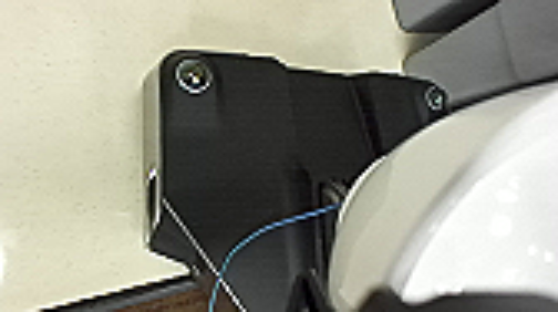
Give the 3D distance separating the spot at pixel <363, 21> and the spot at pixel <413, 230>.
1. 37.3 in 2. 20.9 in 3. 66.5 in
1. 37.3 in
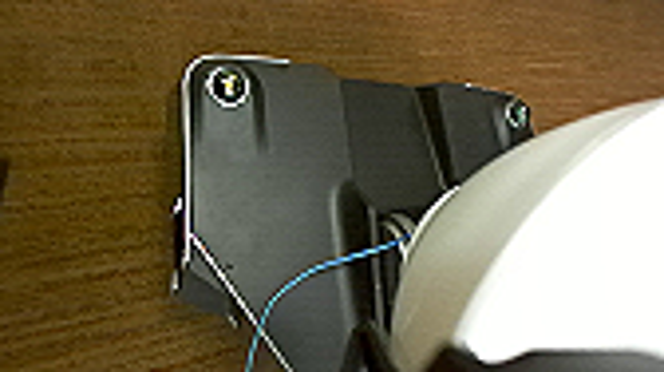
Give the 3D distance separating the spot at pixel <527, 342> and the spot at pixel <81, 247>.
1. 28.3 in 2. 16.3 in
1. 28.3 in
